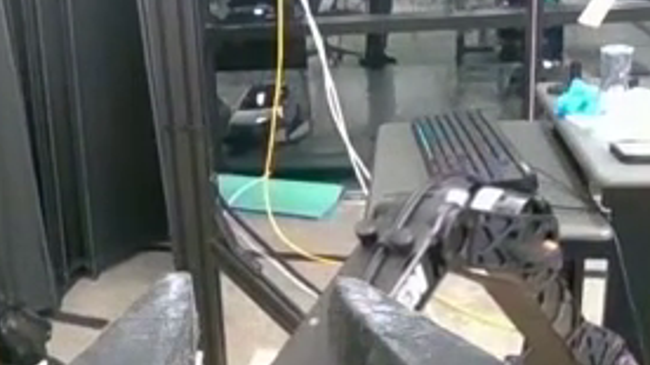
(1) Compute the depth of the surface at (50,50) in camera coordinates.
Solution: Around 2.59 m.
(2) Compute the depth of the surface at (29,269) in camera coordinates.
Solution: Around 2.60 m.
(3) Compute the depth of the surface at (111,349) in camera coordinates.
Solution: Around 0.08 m.
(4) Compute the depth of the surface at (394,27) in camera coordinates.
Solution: Around 3.47 m.
